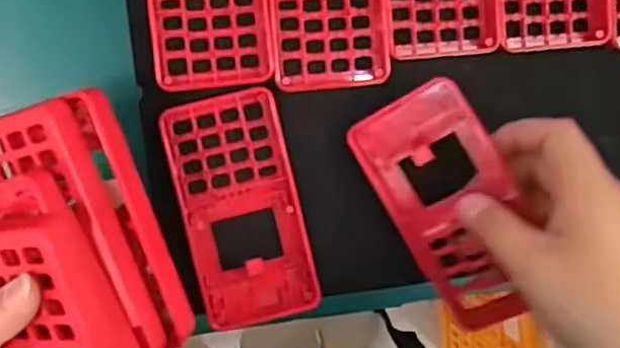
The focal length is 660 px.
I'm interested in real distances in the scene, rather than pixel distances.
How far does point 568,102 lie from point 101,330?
28.5cm

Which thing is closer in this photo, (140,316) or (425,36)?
(140,316)

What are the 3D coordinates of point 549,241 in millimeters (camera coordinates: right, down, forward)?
(104, 29, 309)

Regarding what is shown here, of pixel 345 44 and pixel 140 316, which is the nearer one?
pixel 140 316

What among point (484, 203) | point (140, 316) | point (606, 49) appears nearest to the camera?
point (140, 316)

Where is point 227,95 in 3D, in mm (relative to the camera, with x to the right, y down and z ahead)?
(-44, -41, 347)

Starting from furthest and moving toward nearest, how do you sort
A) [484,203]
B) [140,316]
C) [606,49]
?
[606,49], [484,203], [140,316]

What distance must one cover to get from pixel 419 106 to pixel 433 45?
0.131 feet

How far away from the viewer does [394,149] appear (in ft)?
1.199

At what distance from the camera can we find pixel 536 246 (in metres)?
0.311

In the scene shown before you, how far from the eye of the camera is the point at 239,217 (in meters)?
0.370

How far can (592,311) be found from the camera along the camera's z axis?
0.294 m

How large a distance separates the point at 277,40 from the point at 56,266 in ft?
0.560

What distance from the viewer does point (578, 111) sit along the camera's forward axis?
1.297ft

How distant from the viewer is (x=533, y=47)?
0.381m

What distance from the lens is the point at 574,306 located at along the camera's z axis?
0.297 m

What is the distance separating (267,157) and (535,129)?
0.136 meters

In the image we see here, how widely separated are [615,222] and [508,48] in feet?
0.391

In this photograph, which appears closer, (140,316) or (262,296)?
(140,316)

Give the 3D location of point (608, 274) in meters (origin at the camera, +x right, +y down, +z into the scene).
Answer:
(0.122, 0.041, 0.294)

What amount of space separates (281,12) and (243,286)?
0.152 m

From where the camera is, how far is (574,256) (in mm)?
301

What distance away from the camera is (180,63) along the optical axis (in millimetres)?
347
